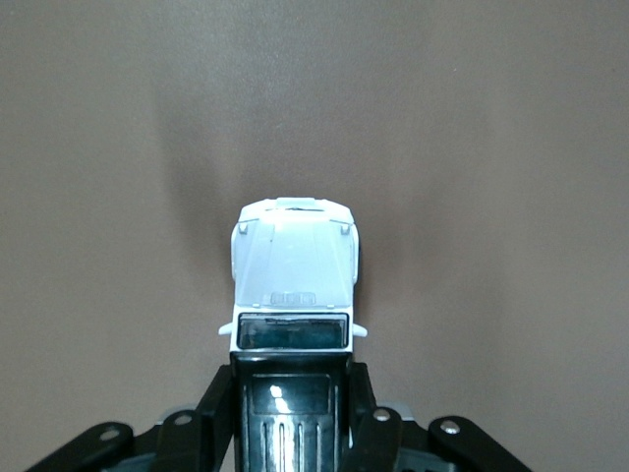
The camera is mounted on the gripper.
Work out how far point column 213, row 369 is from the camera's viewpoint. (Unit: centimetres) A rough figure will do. about 18 cm
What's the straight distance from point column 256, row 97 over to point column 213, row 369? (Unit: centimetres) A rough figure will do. about 13 cm
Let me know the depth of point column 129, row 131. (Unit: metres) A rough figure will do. about 0.16 m
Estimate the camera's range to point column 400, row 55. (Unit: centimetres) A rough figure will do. about 16 cm
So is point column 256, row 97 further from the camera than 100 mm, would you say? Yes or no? yes
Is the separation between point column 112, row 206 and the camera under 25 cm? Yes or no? yes
